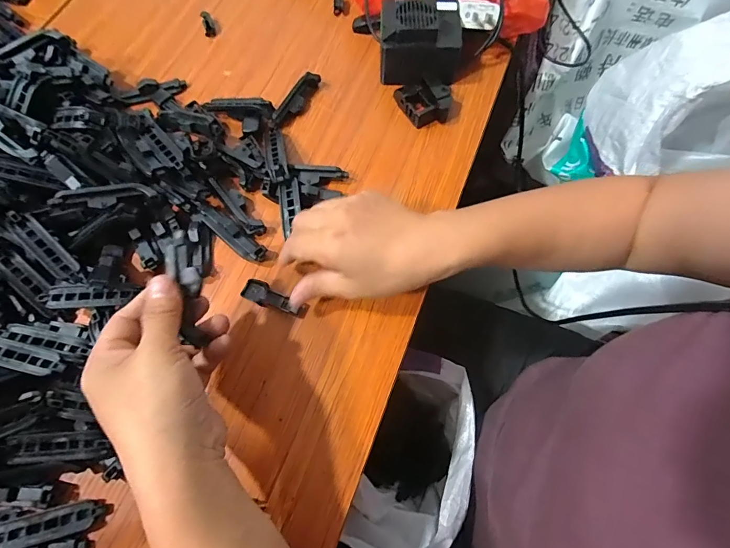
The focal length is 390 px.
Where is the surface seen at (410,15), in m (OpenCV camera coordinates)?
(0.042, -0.240, 0.361)

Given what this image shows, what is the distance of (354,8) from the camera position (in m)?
0.443

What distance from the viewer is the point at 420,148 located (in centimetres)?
37.6

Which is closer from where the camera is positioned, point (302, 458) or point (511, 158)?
point (302, 458)

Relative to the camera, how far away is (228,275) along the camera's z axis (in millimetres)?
332

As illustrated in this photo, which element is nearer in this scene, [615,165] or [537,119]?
[615,165]

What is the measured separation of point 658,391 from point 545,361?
217 mm

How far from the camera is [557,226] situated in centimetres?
27.5

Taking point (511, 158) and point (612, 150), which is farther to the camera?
point (511, 158)

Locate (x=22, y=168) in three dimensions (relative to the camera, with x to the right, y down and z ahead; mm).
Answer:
(-277, -85, 314)

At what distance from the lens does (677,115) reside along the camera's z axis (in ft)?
1.184

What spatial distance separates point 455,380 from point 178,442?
31.9 cm

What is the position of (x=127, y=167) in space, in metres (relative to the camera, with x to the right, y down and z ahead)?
(-0.198, -0.088, 0.324)

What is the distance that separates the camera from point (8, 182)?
0.305 metres

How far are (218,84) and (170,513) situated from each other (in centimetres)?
38.8

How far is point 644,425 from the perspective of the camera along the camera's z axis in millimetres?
198

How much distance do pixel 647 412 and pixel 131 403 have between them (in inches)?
10.32

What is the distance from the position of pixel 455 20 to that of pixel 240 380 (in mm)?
390

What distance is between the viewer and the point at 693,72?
1.142 feet

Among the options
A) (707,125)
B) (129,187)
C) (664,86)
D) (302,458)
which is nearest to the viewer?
(302,458)

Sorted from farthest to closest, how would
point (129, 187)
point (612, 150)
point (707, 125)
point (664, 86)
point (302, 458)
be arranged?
point (707, 125), point (612, 150), point (664, 86), point (129, 187), point (302, 458)

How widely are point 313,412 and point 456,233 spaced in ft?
0.551

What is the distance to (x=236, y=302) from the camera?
1.063 feet
